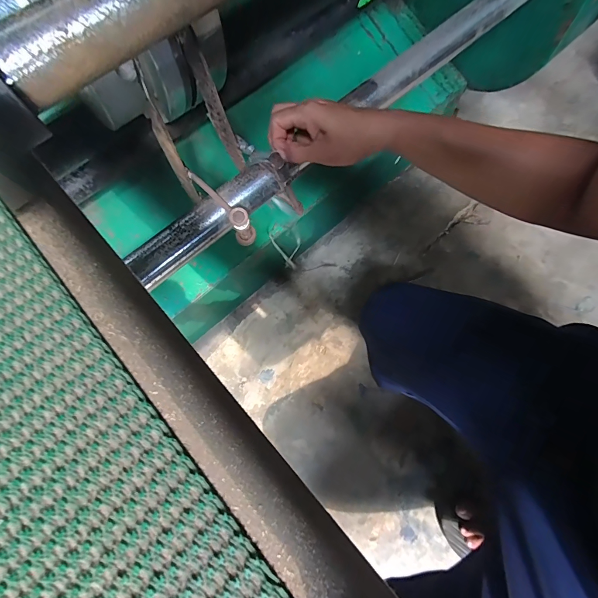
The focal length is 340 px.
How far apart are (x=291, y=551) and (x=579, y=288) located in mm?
1015

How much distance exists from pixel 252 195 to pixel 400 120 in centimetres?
19.4

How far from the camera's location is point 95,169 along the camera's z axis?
0.58 m

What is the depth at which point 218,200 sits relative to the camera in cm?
42.2

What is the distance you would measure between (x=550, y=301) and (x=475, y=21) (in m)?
0.66

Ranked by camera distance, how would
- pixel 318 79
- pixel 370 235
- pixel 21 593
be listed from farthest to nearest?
pixel 370 235 → pixel 318 79 → pixel 21 593

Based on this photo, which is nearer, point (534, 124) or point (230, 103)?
point (230, 103)

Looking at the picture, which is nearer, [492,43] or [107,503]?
[107,503]

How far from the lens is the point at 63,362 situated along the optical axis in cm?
10.1

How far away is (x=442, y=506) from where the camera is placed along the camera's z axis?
2.286 ft

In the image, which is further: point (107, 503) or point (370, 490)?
point (370, 490)

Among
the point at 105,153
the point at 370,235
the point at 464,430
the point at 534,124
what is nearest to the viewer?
the point at 464,430

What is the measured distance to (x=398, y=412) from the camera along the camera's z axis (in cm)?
77.5

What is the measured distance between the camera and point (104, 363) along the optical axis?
0.10 meters

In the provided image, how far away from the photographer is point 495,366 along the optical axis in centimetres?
45.9

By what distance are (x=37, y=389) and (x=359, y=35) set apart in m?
1.00

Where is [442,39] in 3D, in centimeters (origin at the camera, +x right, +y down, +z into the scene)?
(21.9, -39.6, 51.5)

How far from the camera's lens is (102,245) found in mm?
274

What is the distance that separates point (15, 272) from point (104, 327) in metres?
0.15

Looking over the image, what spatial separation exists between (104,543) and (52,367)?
0.05 m

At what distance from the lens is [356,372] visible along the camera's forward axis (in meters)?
0.81

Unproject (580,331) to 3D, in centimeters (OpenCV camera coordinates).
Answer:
(42.3, 5.0, 50.8)

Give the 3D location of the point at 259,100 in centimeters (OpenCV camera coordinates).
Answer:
(-8.4, -41.9, 71.1)
